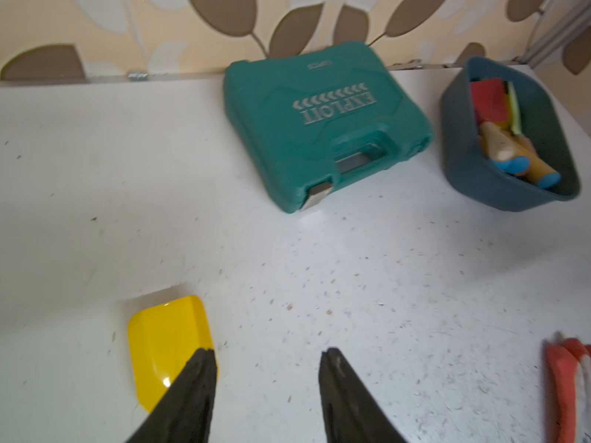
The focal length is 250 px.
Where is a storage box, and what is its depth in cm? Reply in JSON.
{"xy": [459, 161], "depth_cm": 35.7}
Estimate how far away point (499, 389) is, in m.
0.276
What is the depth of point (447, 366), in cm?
27.5
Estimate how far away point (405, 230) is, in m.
0.334
